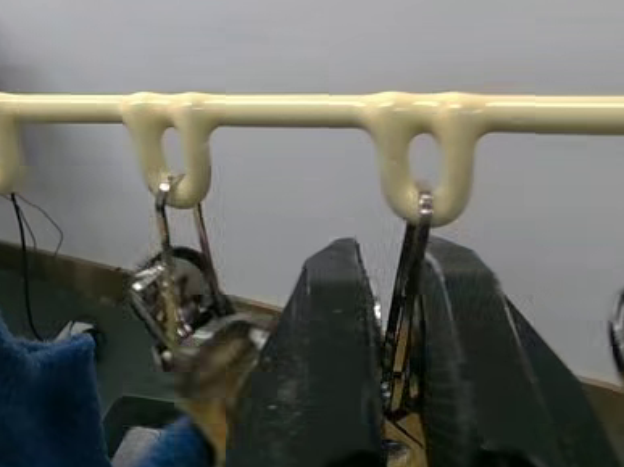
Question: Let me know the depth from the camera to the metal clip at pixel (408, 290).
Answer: Around 8.8 cm.

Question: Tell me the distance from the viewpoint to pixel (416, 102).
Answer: Around 9.4 cm.

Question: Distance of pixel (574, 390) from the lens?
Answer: Around 6.9 cm.

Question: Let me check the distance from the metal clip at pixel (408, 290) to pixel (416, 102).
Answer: Around 2.8 cm.

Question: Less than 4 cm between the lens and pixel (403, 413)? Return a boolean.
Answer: False

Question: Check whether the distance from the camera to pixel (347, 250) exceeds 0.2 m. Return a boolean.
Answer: False

